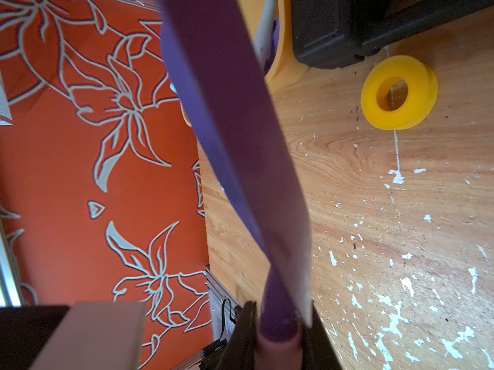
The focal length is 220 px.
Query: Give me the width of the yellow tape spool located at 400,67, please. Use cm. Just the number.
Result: 6.2
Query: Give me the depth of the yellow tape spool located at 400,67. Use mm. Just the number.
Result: 190
